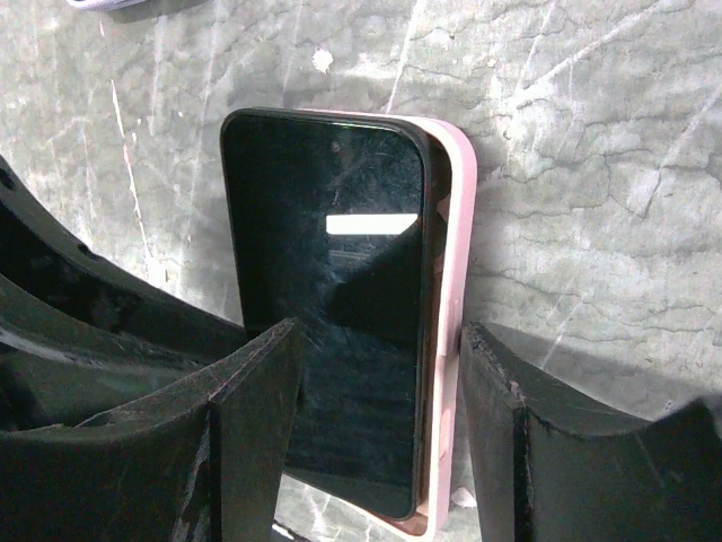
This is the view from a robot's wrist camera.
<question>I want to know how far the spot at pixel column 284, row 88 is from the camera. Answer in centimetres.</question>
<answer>16.5 cm</answer>
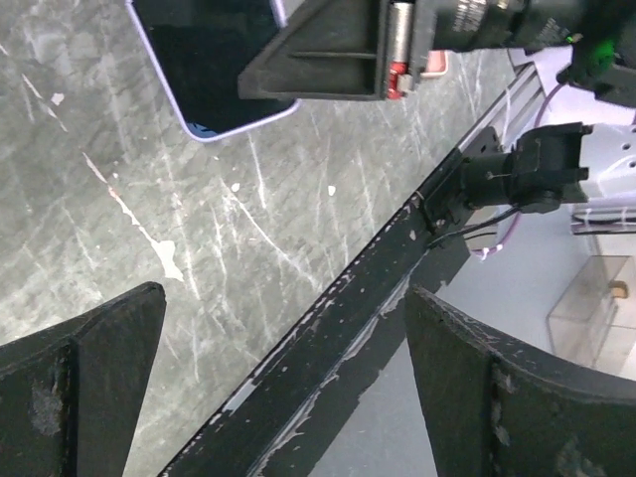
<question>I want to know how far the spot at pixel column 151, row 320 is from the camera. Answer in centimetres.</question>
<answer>13.4 cm</answer>
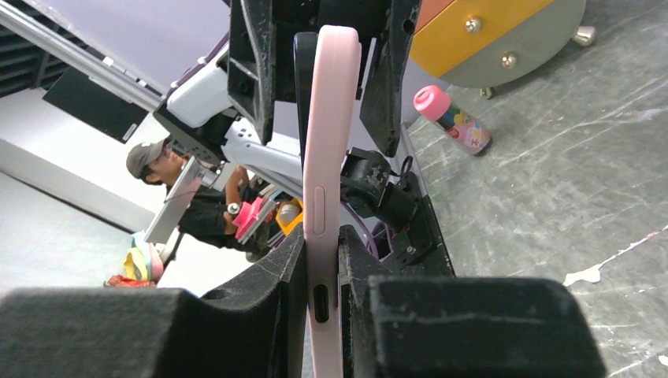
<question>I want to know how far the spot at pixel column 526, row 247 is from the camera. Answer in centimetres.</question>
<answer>37.2 cm</answer>
